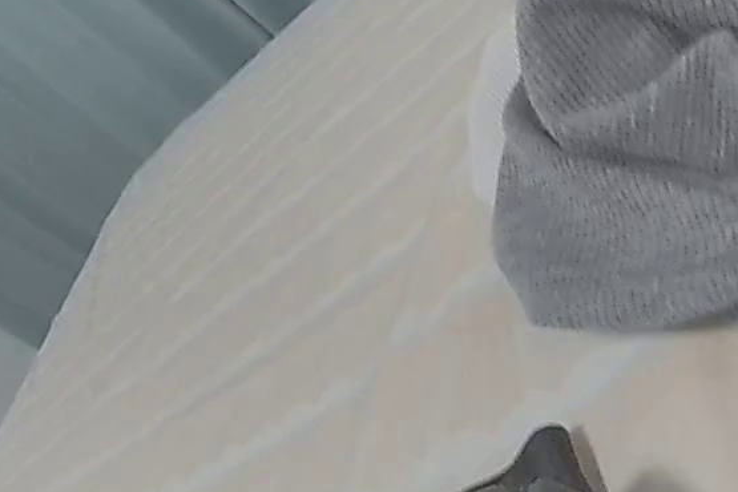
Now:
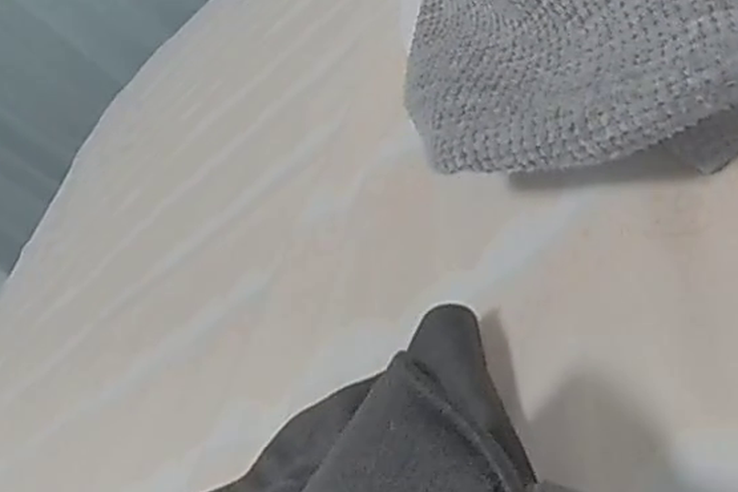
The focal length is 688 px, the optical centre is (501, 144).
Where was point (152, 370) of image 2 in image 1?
[252, 463]
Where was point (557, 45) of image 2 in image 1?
[625, 232]
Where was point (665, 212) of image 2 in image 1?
[707, 356]
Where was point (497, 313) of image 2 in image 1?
[583, 427]
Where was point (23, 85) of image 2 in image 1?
[37, 153]
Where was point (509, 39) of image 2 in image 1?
[584, 220]
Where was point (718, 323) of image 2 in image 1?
out of view
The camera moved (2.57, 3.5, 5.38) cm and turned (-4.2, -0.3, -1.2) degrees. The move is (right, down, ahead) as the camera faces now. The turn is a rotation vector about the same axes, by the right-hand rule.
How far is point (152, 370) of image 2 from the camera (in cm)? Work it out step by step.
In image 1: (252, 463)
Lens distortion: too large to triangulate
Depth by eye ~ 27.1 cm
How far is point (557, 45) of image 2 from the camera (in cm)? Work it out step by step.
In image 1: (625, 232)
Lens distortion: small
Without the rotation = (625, 232) rotated by (4.2, 0.3, 1.2) degrees = (627, 184)
Shift in y = 184 - 45 = 139 px
Pixels from centre = 184 - 144 = 40 px
Depth = (focal length * move down - pixels from centre * move ahead) / shift = (688 * 3.5 - 40 * 5.38) / 139 = (2408 - 215.2) / 139 = 2192.8 / 139 = 15.8 cm
